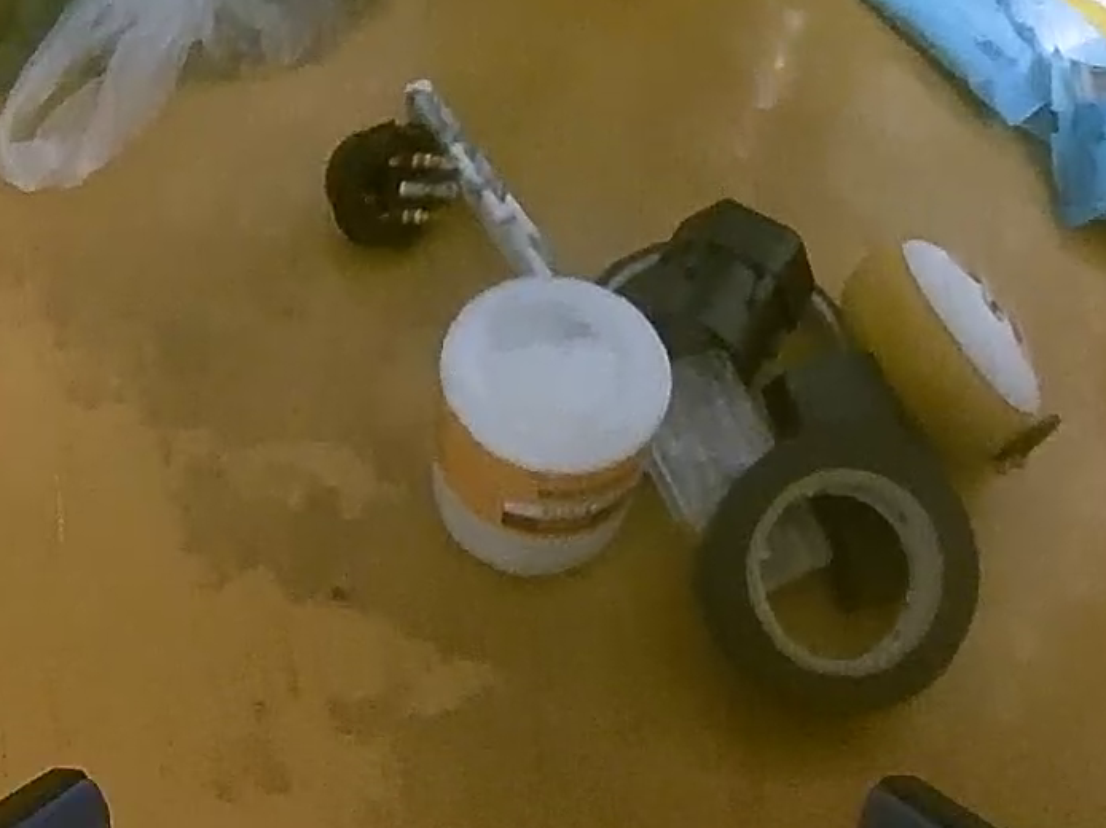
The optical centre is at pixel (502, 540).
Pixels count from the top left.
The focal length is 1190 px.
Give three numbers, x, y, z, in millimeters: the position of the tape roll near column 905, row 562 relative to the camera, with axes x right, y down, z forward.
[110, 12, 295]

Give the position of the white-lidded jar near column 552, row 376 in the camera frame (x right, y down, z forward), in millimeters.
[16, -32, 272]

